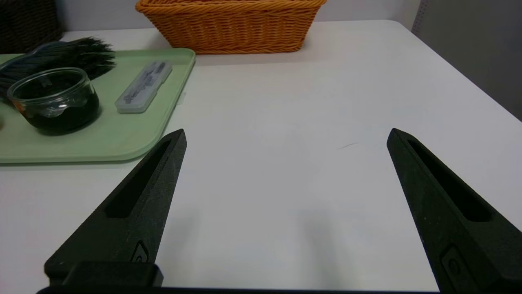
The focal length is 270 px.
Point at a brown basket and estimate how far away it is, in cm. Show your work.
Location: (214, 27)
Edges: (156, 26), (309, 26)
Span in pixels = 309 − 156 = 153 px
True span ≈ 23.7 cm
Depth = focal length × true span / span in pixels = 270 × 23.7 / 153 = 41.8 cm
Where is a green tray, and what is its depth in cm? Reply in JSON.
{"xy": [118, 138], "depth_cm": 28.9}
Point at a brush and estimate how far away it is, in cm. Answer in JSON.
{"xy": [86, 53], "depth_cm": 37.9}
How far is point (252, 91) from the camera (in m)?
0.353
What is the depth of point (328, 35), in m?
0.495
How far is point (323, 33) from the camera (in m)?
0.502
